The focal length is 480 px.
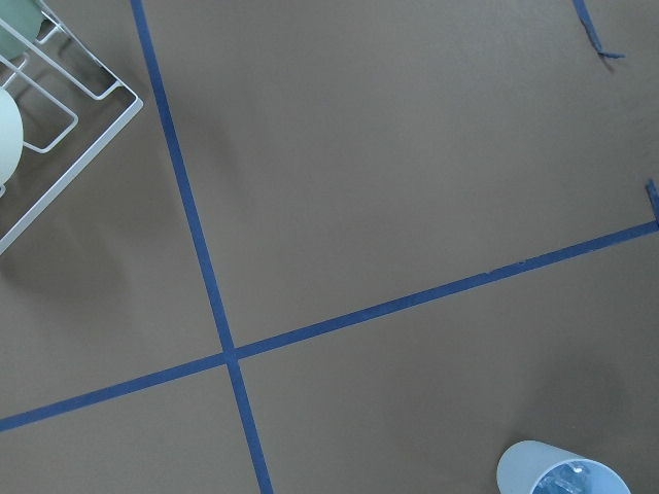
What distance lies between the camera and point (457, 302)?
416 mm

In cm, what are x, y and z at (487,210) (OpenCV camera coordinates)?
(14.0, -3.5, 42.6)

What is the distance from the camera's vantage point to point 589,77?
0.442m

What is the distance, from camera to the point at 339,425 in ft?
1.324

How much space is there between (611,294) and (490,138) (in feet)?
0.569

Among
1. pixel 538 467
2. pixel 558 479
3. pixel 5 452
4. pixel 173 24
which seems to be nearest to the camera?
pixel 538 467

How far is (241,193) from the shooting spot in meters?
0.425

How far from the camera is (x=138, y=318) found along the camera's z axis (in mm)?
411

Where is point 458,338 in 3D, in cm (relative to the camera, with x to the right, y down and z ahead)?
(11.1, 7.6, 41.3)

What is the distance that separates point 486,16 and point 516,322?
283 mm

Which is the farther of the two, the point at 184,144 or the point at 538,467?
the point at 184,144

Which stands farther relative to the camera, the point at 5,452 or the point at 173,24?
the point at 173,24

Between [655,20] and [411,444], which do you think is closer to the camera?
[411,444]

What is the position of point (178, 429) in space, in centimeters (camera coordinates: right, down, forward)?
(-12.7, 15.1, 40.2)

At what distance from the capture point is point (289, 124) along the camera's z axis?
43.3 centimetres

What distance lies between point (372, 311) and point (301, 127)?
17.7 centimetres

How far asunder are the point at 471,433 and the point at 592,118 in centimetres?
30.3

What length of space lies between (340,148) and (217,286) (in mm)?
164

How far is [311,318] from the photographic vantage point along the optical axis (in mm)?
413

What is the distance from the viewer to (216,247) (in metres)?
0.419

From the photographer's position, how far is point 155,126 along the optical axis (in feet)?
1.414

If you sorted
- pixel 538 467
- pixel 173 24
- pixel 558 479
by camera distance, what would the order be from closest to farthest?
pixel 538 467 < pixel 558 479 < pixel 173 24

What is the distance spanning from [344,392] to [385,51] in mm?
309
